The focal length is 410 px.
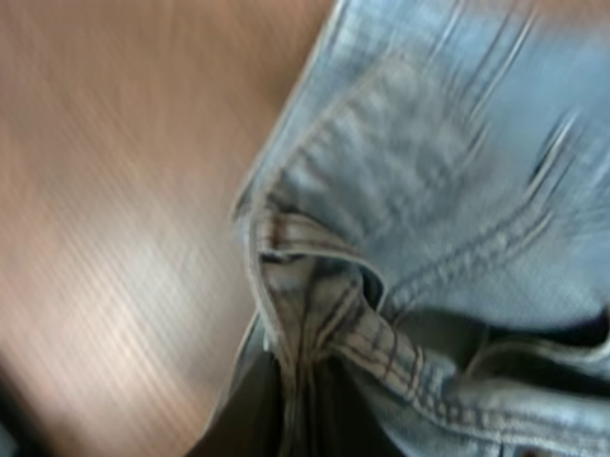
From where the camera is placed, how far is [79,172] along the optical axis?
0.19 m

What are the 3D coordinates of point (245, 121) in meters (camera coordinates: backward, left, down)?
(-0.179, 0.026, -0.047)

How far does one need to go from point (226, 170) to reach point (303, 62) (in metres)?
0.06

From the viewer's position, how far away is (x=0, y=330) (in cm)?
20.9

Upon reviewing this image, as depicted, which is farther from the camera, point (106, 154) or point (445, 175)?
point (106, 154)

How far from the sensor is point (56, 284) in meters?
0.20

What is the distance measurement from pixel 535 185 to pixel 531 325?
56mm

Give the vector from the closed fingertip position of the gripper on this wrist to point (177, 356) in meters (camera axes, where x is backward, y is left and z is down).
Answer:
(-0.110, 0.062, 0.030)

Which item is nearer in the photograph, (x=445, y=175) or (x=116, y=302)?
(x=445, y=175)

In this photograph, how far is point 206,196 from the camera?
7.37 inches

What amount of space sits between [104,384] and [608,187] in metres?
0.24

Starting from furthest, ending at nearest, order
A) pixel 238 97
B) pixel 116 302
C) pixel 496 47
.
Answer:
pixel 116 302
pixel 238 97
pixel 496 47

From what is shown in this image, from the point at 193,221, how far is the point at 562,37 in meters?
0.17

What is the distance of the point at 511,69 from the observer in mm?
155

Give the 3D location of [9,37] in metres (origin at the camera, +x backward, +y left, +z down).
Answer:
(-0.179, 0.130, -0.084)

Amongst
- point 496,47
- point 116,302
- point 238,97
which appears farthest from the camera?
point 116,302

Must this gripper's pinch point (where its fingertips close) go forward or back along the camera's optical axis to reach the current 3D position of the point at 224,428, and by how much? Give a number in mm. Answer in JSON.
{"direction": "back", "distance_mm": 34}

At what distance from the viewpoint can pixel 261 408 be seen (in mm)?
68

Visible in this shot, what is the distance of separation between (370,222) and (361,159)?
1.00 inches

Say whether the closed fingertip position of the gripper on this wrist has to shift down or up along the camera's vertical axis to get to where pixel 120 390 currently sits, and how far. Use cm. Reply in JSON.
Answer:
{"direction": "down", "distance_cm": 5.0}

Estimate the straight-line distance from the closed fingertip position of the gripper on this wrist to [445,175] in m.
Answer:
0.10

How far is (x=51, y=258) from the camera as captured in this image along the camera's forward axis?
19.9 cm

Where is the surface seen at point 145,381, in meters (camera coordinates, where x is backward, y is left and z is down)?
(-0.209, 0.081, 0.078)

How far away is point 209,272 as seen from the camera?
195mm

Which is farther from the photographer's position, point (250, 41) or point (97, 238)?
point (97, 238)

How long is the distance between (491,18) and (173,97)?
0.437 feet

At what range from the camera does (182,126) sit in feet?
0.60
